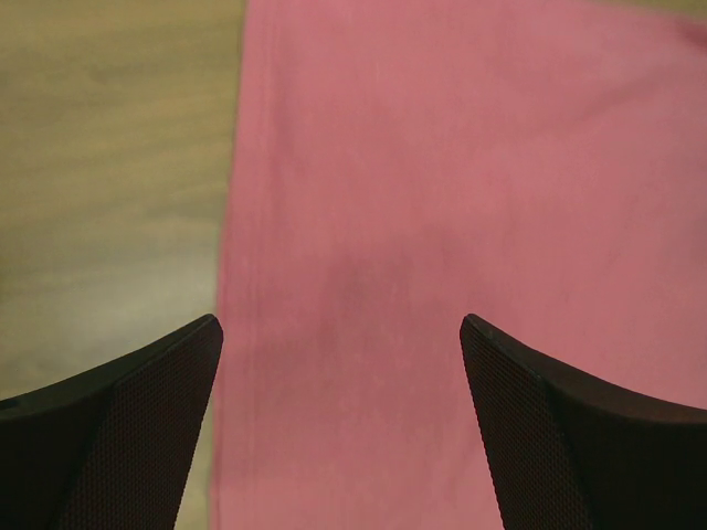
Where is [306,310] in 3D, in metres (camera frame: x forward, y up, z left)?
(0.285, -0.027, 0.033)

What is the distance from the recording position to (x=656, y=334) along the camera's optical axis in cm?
33.1

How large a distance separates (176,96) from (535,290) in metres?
0.280

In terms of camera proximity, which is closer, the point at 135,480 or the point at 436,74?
the point at 135,480

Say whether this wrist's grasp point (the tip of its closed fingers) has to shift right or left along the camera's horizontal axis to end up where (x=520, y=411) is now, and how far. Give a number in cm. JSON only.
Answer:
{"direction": "right", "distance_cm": 4.3}

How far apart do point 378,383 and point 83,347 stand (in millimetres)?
186

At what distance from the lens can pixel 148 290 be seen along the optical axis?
0.269 metres

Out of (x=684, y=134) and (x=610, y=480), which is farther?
(x=684, y=134)

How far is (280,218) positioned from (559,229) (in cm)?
20.5

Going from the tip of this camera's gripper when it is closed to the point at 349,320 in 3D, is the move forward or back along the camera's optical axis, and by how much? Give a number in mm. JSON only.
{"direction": "forward", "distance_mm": 141}

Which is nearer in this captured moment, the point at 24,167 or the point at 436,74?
the point at 24,167

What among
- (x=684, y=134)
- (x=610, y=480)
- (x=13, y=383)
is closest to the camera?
(x=610, y=480)

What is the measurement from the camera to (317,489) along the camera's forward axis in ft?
0.921

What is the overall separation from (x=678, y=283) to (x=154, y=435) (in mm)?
384

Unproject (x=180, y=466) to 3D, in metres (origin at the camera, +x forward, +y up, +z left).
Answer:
(0.116, -0.053, 0.048)

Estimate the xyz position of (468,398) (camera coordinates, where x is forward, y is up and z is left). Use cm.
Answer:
(30.2, -8.9, -7.9)

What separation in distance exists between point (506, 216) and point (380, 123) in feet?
0.370

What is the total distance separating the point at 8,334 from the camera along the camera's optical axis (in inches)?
10.00

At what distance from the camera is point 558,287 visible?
1.043 ft

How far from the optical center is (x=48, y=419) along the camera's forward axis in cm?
6.7

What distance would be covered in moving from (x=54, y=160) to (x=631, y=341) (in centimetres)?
41.8

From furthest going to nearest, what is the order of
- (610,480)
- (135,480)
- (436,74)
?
(436,74)
(135,480)
(610,480)

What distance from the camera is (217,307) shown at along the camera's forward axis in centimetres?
27.6

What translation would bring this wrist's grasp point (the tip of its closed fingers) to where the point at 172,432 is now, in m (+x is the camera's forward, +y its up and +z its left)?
(-0.038, -0.023, 0.041)

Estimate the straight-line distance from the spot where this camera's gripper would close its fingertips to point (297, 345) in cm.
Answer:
14.1

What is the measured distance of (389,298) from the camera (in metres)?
0.295

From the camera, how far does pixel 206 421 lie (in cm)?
27.1
